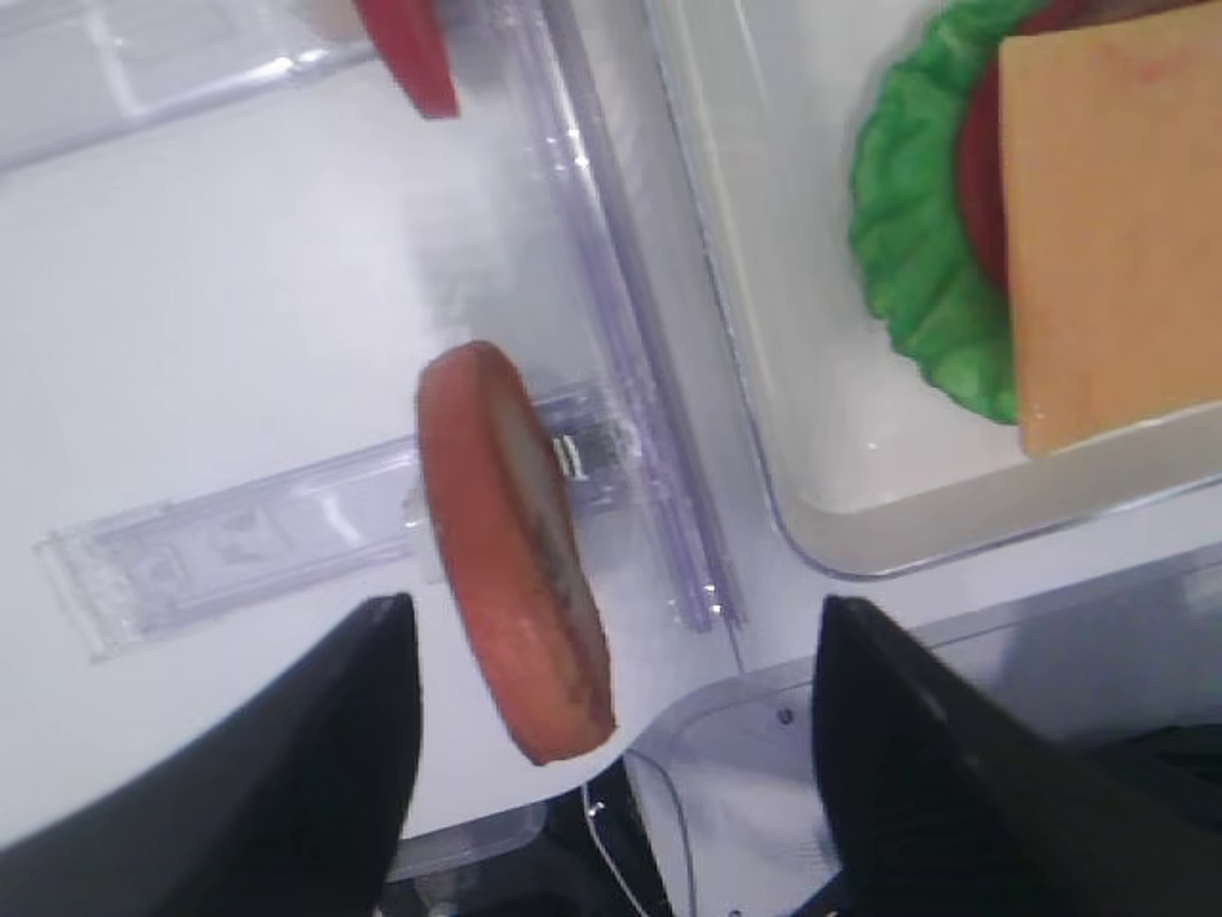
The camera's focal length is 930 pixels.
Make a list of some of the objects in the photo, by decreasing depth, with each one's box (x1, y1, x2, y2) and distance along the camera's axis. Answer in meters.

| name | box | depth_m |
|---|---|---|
| white plastic tray | [649, 0, 1222, 577] | 0.276 |
| clear plastic tray | [0, 0, 724, 655] | 0.248 |
| green lettuce leaf | [850, 0, 1046, 424] | 0.236 |
| clear plastic tray | [0, 0, 372, 172] | 0.228 |
| red plastic piece | [957, 0, 1088, 290] | 0.221 |
| orange cheese slice | [1001, 2, 1222, 455] | 0.199 |
| red plastic piece | [355, 0, 460, 118] | 0.167 |

